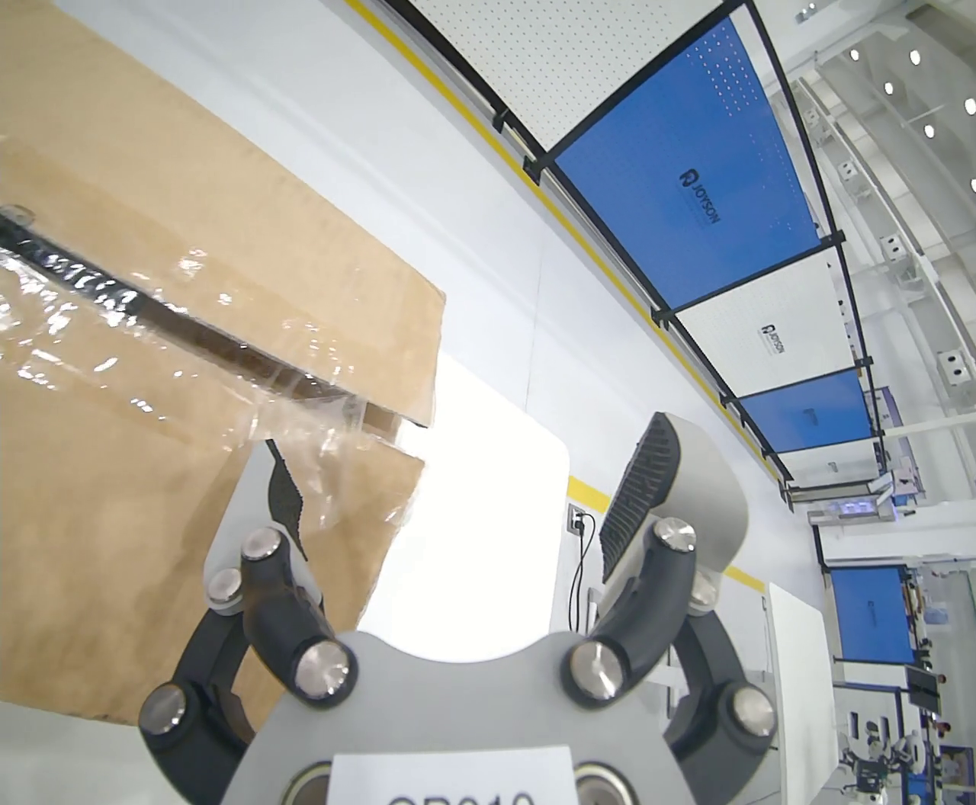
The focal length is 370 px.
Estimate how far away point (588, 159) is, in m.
1.959
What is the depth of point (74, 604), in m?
0.107
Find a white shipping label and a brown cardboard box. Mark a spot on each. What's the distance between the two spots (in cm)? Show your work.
White shipping label: at (503, 775), depth: about 5.0 cm
Brown cardboard box: at (123, 431), depth: about 11.9 cm
Difference in the image plane: about 12.7 cm
Depth difference = 11.9 - 5.0 = 6.9 cm
Straight-line distance = sqrt(difference in the image plane^2 + depth difference^2) = sqrt(12.7^2 + 6.9^2) = 14.5 cm
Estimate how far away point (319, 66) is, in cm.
119.7
